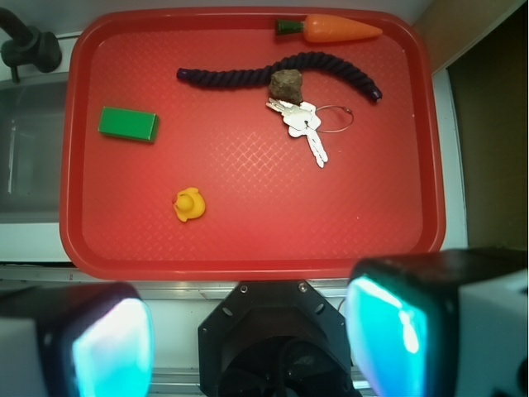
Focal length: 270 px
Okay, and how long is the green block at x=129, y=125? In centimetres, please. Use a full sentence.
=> The estimated length of the green block at x=129, y=125 is 6.1 cm.
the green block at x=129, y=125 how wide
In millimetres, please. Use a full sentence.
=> The estimated width of the green block at x=129, y=125 is 30 mm.
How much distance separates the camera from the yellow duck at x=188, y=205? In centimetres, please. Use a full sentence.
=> From the viewpoint of this photo, the yellow duck at x=188, y=205 is 26.5 cm away.
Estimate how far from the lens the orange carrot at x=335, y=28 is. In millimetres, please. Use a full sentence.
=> Along the camera's viewing axis, the orange carrot at x=335, y=28 is 292 mm out.
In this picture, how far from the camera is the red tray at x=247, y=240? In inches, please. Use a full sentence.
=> The red tray at x=247, y=240 appears at a camera distance of 11.3 in.
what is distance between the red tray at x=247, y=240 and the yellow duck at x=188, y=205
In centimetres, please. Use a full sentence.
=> Going straight from the red tray at x=247, y=240 to the yellow duck at x=188, y=205 covers 7.1 cm.
